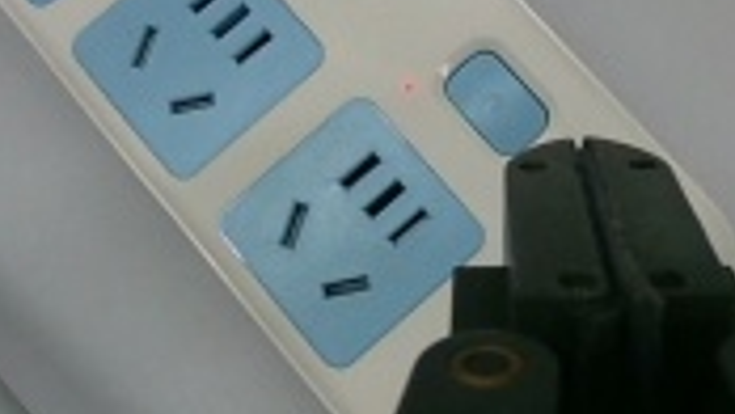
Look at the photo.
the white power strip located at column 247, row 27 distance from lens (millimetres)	163
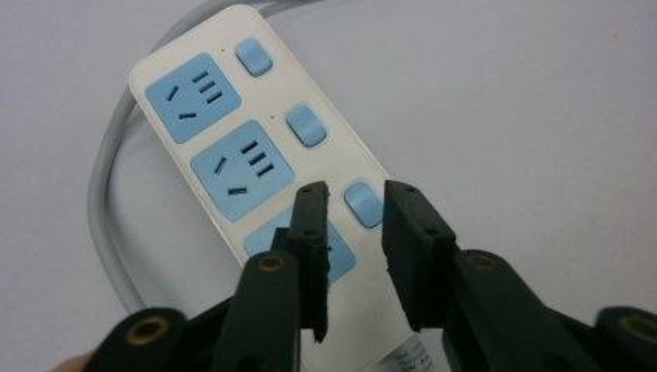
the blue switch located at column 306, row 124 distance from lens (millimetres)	143
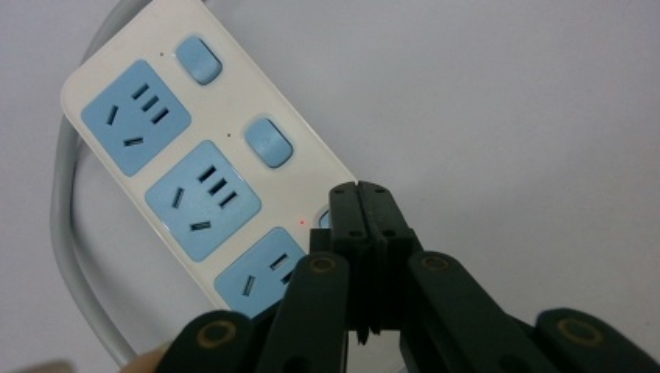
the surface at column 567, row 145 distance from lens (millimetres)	142
